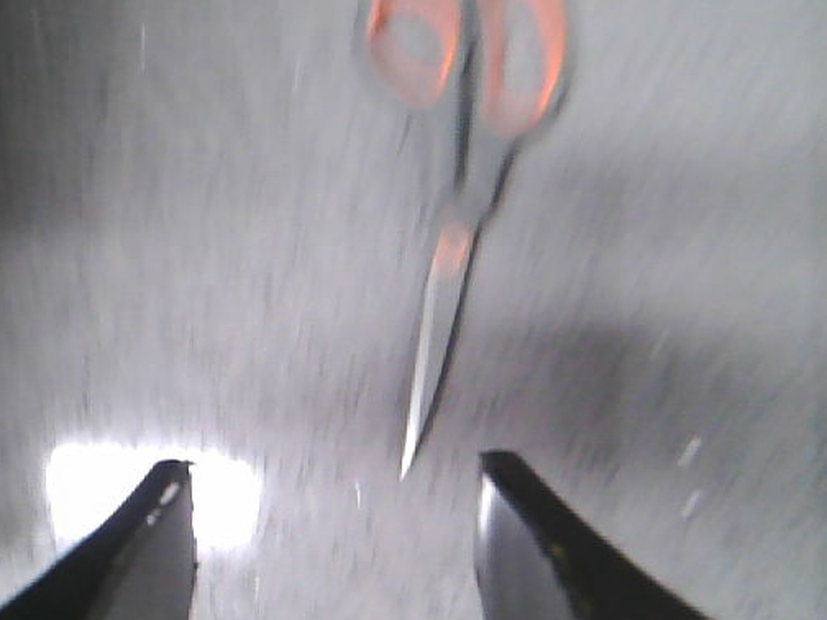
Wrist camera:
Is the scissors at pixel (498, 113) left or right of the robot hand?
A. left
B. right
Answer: B.
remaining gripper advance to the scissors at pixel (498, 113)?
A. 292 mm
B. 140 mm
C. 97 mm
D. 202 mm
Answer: D.
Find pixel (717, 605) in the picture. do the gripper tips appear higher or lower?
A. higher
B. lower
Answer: A.
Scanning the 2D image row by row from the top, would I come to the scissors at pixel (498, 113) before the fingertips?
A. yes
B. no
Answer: A.
